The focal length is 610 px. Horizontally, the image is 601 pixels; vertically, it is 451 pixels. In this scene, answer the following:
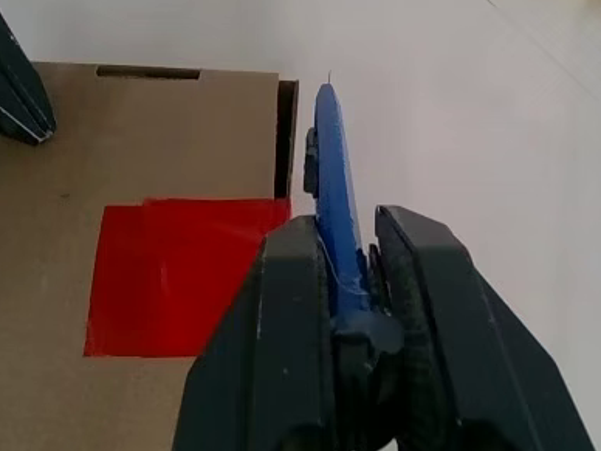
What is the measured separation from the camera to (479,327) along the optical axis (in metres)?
0.07

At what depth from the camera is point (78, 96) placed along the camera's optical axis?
20.0 cm

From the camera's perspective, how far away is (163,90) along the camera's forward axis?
20.5 centimetres

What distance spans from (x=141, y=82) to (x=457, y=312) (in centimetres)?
16.5

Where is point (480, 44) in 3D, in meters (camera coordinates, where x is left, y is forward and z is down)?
(-0.089, 0.293, -0.089)

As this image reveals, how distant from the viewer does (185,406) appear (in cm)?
6.3

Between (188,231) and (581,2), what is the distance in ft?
0.82

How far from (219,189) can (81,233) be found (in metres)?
0.04

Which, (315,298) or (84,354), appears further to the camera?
(84,354)

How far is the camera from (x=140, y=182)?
0.19 m

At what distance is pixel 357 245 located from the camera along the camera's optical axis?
92 mm

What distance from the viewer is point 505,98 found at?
281 mm

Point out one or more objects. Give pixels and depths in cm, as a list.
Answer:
- tape [168, 276]: 17.8 cm
- blue cutter [330, 174]: 11.0 cm

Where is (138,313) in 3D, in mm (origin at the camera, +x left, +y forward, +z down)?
(45, 173, 24)

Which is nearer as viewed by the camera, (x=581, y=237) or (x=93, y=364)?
(x=93, y=364)

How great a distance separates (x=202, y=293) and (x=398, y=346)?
0.11 metres

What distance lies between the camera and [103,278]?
0.18 meters

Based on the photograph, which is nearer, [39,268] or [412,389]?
[412,389]
